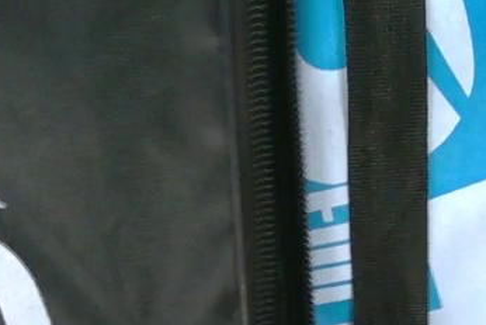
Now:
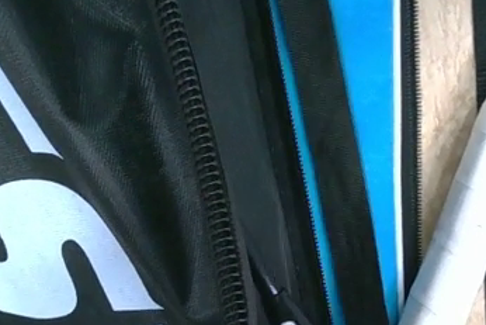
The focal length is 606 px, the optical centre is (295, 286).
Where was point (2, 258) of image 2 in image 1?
moved
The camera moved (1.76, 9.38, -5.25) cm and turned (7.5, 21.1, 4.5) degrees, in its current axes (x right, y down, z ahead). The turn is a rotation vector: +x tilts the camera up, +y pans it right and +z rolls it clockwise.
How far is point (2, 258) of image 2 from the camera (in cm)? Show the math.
Match in image 1: it moved, so can't triangulate
Depth: about 20.1 cm
